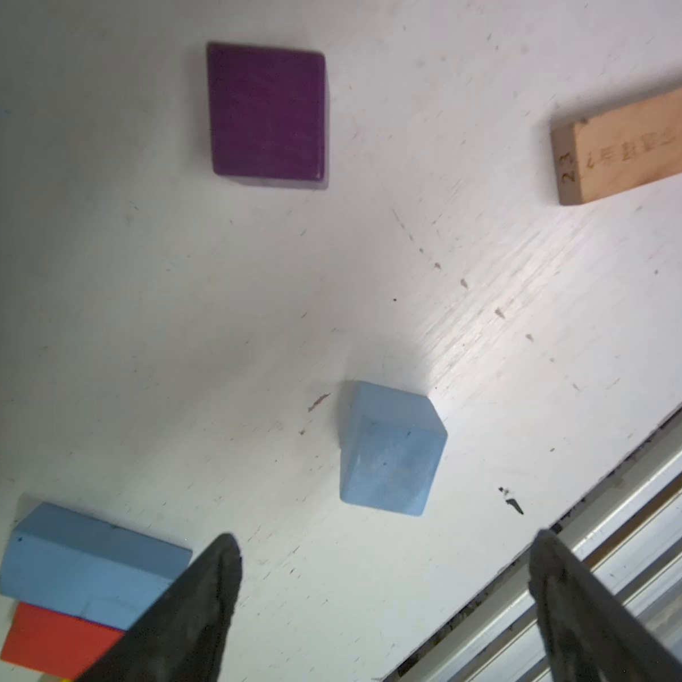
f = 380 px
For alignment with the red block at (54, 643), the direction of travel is left.
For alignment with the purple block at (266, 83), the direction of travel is left.
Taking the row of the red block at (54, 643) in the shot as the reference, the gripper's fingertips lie above it.
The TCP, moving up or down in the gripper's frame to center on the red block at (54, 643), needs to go 3.2 in down.
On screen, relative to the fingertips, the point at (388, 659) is lower.
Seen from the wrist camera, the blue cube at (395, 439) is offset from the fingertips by 0.1 in to the right.
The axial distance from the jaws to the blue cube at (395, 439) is 1.4 in.
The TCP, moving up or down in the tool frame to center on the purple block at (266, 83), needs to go 3.8 in up.
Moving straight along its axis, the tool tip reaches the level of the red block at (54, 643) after 0.8 in.
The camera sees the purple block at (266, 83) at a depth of 3.8 in.
